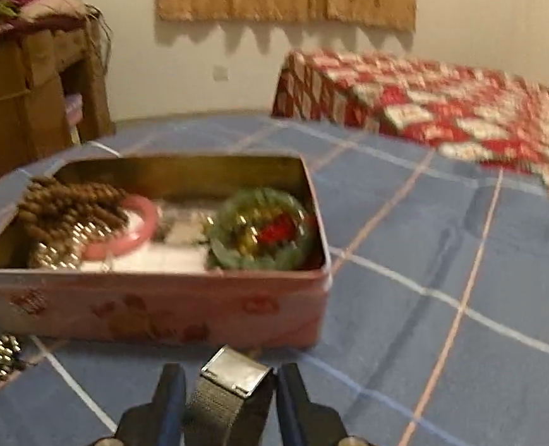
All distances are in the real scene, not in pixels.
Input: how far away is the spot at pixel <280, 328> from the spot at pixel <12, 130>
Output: About 116.6 centimeters.
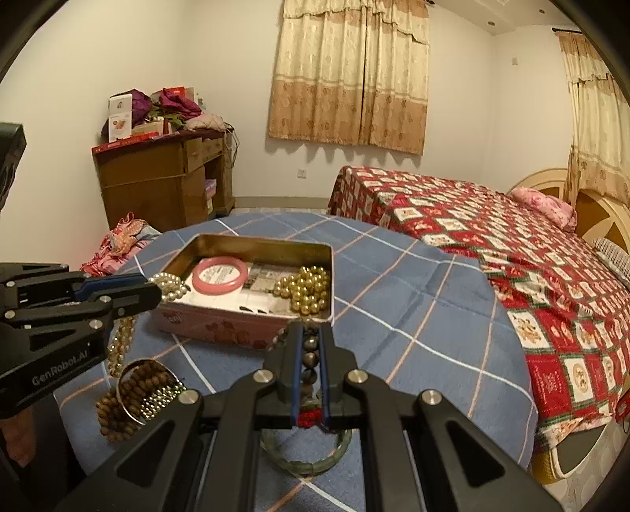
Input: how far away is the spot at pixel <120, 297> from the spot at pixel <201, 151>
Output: About 136.9 centimeters.
